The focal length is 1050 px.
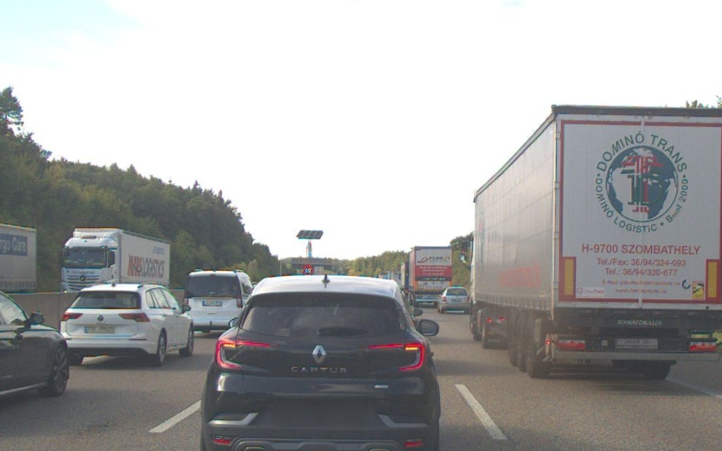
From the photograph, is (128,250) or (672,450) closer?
(672,450)

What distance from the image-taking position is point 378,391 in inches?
286

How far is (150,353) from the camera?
18648mm

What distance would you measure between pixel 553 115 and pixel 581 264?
2.11m

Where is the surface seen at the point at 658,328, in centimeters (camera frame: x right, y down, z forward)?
(473, 156, 1637)

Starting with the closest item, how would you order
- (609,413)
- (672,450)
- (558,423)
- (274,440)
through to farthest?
(274,440) < (672,450) < (558,423) < (609,413)

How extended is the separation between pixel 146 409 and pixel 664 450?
6256 millimetres

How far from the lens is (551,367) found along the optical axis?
686 inches

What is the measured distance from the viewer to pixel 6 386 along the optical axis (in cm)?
1218

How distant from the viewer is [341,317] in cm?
744

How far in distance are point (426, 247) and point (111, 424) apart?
5871 centimetres

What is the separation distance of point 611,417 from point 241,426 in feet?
20.9

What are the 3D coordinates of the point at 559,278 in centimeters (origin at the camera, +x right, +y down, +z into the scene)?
(283, 72, 1477)

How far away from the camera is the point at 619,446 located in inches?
388

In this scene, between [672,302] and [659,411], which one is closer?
[659,411]

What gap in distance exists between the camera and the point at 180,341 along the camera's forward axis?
67.6 feet

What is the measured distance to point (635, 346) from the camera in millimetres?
14950

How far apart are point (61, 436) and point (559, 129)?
8.02 m

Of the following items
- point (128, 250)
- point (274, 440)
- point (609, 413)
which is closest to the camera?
point (274, 440)

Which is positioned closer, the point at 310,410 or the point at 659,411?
the point at 310,410

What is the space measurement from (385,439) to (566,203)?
8.32 m

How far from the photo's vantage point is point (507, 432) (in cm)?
1092

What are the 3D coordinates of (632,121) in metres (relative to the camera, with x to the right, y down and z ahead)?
(3.89, -1.42, 14.91)
